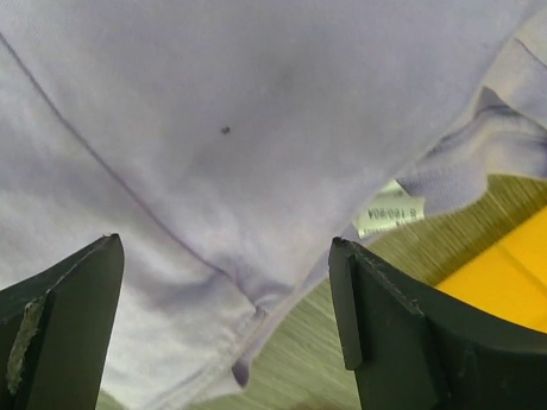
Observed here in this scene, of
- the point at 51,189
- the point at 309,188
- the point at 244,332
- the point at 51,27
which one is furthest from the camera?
the point at 244,332

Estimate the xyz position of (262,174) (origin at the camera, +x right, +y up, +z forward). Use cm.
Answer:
(-0.4, 1.2, 17.6)

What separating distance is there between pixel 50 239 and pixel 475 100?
160 mm

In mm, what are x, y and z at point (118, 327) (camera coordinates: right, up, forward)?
(-66, -52, 194)

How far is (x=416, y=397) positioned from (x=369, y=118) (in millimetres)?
110

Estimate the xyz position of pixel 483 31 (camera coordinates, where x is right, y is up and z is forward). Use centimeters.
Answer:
(7.1, 5.9, 16.1)

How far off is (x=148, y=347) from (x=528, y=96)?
0.180 metres

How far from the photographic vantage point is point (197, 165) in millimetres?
168

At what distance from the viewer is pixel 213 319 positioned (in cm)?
20.5

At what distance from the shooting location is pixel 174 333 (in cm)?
20.3

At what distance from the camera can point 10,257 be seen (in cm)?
16.8

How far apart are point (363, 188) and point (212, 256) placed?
6.7 centimetres

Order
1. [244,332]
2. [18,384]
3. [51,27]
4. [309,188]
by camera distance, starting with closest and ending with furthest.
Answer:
[18,384] → [51,27] → [309,188] → [244,332]

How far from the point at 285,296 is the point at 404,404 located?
11.6 centimetres

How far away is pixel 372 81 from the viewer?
16.7 cm

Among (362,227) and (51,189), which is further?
(362,227)

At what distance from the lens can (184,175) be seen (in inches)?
6.63

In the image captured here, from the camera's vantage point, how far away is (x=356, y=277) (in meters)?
0.131

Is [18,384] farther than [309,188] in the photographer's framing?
No

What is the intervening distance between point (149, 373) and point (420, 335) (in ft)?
0.489

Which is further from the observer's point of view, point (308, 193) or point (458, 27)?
point (308, 193)

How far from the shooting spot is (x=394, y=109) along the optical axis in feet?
0.573

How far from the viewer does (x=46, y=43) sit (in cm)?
13.4
